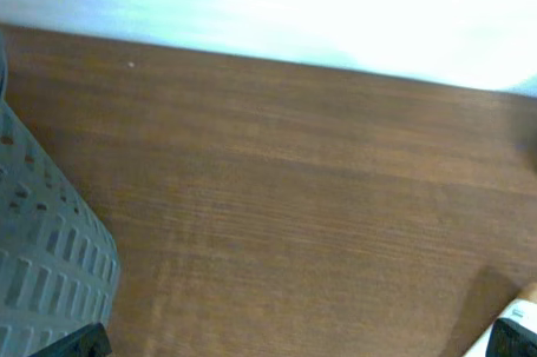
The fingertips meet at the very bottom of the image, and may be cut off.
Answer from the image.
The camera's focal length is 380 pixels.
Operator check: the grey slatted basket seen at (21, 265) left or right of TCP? Left
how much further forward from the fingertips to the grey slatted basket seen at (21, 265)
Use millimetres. 113 mm
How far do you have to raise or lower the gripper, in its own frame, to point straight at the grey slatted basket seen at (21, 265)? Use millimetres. 56 mm down
